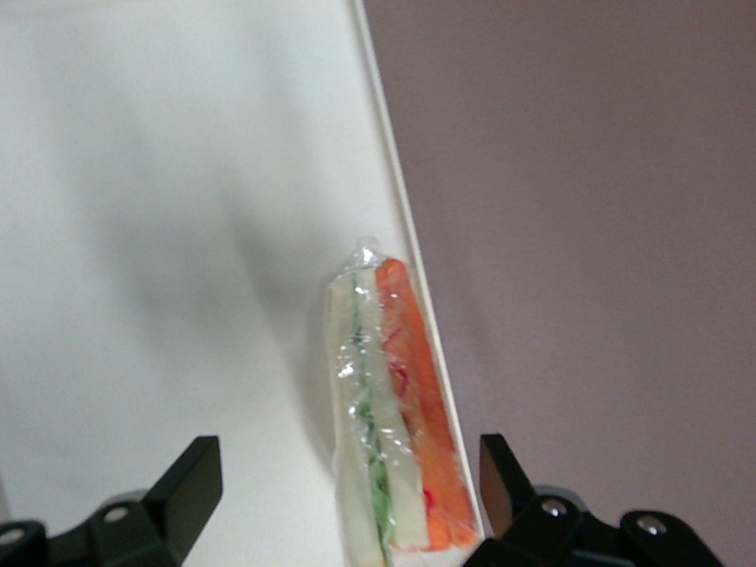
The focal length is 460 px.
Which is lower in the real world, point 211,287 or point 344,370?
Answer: Point 211,287.
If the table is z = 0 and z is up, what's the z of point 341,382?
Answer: 3.0 centimetres.
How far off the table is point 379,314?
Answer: 1.8 centimetres.
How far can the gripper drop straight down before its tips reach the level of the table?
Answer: 10.6 centimetres.
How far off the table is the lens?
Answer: 26.0 centimetres.
